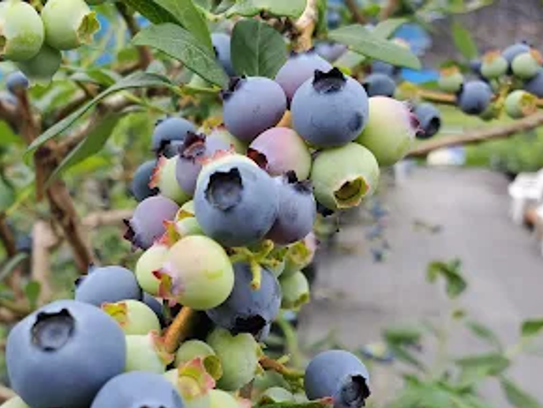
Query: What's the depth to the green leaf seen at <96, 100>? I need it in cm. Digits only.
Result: 23.7
